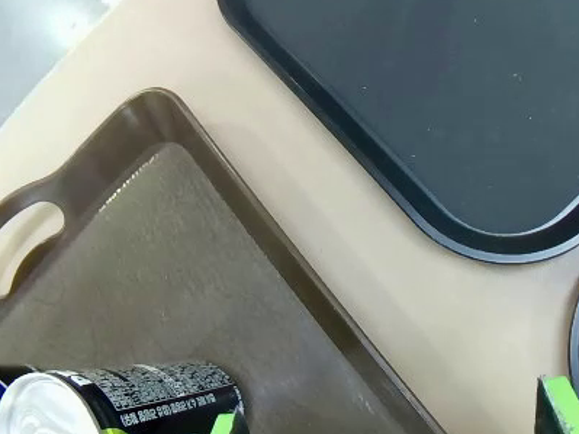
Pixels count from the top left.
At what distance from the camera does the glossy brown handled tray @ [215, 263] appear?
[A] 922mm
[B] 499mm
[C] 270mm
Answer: [C] 270mm
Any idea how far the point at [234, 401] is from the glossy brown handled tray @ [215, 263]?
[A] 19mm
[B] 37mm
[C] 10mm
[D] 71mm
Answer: [D] 71mm
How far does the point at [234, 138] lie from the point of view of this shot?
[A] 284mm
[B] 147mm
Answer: [A] 284mm
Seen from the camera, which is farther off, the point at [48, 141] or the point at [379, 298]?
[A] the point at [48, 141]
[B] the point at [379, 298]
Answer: [A] the point at [48, 141]
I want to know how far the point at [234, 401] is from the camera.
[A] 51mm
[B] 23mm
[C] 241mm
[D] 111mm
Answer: [C] 241mm
